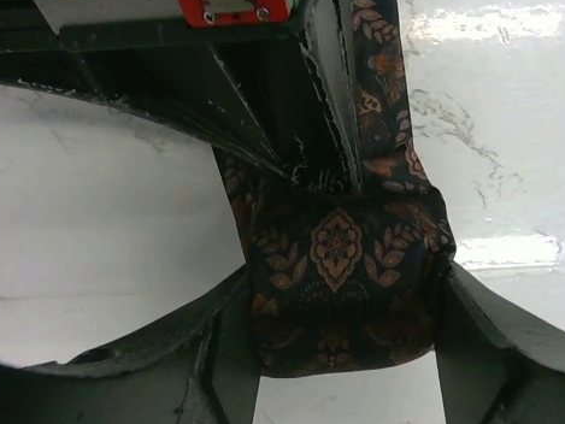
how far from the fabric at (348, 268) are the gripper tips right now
0.020 m
